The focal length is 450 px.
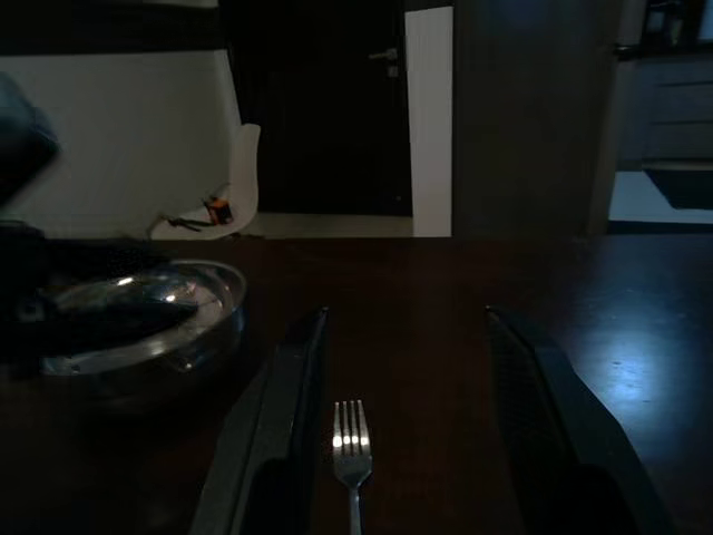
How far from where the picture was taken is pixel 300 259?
0.50 meters

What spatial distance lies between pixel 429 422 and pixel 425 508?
0.06 m

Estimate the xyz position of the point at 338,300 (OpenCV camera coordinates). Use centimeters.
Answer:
(-1.8, 3.3, 41.0)

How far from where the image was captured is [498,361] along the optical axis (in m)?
0.10

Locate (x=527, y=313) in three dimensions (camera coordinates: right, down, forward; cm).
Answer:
(13.8, 4.0, 36.6)

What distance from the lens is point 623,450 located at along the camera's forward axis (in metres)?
0.07

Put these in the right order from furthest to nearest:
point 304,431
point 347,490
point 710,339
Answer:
point 710,339 → point 347,490 → point 304,431

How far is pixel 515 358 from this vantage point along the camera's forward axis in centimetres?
8.8

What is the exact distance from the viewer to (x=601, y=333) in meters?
0.34

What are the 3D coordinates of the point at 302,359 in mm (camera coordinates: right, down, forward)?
(-10, 17, 81)

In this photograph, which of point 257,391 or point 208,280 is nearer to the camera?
point 257,391

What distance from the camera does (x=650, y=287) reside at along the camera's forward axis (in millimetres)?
386

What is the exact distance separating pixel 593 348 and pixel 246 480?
12.37 inches

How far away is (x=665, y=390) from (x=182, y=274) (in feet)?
1.12

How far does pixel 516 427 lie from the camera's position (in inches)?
3.29

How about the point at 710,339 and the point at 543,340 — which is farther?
the point at 710,339

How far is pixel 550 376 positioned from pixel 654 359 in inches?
11.26

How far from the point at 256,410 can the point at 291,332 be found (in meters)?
0.02

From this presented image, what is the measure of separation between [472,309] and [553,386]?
0.31 meters

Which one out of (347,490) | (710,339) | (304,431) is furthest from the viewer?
(710,339)

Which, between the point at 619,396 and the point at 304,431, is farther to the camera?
the point at 619,396

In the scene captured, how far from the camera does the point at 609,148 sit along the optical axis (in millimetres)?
1247

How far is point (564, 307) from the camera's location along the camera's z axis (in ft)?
1.22
